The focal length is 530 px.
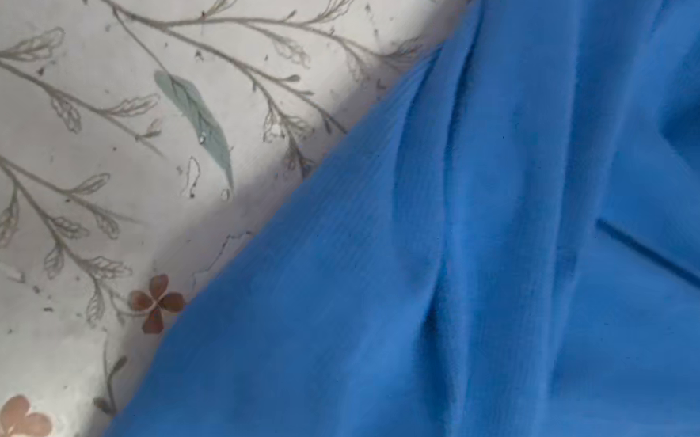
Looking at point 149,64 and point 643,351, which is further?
point 643,351

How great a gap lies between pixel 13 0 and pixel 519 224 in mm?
156

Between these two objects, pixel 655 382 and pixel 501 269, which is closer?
pixel 501 269

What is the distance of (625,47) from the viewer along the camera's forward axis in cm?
20.4

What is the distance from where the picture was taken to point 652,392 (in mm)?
233

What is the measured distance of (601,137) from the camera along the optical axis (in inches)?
7.84

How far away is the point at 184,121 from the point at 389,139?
5.9cm

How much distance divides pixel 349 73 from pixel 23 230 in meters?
0.100

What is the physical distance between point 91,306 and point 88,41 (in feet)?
0.201

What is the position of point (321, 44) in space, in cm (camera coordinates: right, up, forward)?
(-1.0, 4.7, 15.5)

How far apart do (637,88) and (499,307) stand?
0.099m

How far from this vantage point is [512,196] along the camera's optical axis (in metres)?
0.186

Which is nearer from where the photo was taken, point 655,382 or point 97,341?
point 97,341

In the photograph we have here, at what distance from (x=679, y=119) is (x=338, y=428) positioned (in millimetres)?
182

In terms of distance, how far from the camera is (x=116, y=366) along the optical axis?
13.0 centimetres

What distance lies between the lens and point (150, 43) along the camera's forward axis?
0.125 metres

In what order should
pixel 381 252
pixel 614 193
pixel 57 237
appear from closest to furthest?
pixel 57 237, pixel 381 252, pixel 614 193

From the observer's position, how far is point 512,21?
0.182 meters

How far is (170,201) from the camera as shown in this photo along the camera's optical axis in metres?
0.133

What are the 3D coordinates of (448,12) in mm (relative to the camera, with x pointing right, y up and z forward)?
(29, 62, 183)

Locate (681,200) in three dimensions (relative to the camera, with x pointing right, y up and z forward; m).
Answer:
(0.117, 0.006, 0.234)

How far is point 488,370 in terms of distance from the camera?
186mm

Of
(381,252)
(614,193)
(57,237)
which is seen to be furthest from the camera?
(614,193)
